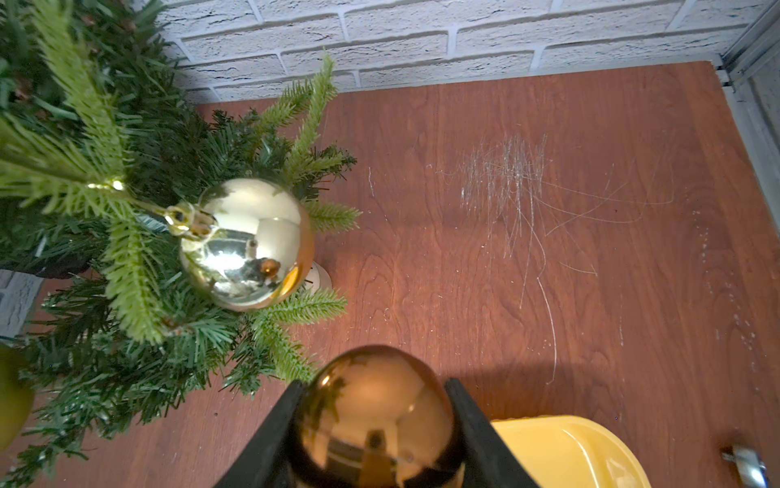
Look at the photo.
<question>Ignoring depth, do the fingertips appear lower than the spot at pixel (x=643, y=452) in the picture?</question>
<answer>No.</answer>
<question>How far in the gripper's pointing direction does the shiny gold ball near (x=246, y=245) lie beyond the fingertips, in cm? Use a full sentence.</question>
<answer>Depth-wise, along the approach, the shiny gold ball near (x=246, y=245) lies in front of the fingers by 3.3 centimetres.</answer>
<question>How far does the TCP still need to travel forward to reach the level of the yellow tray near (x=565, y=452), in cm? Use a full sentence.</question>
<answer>Moving straight along its axis, the tool tip reaches the level of the yellow tray near (x=565, y=452) after 10.3 centimetres.</answer>
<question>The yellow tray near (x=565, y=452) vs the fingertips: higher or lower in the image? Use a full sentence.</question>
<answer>The yellow tray near (x=565, y=452) is lower in the image.</answer>
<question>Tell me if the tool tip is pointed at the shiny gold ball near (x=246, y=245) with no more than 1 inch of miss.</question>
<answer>no</answer>
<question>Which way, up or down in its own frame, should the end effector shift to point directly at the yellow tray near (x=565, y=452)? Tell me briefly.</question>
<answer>It's down in the gripper's frame.</answer>
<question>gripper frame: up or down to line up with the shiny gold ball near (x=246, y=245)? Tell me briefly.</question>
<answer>It's up.</answer>
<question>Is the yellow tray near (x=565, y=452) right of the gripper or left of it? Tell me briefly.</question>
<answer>The yellow tray near (x=565, y=452) lies to the gripper's right.</answer>
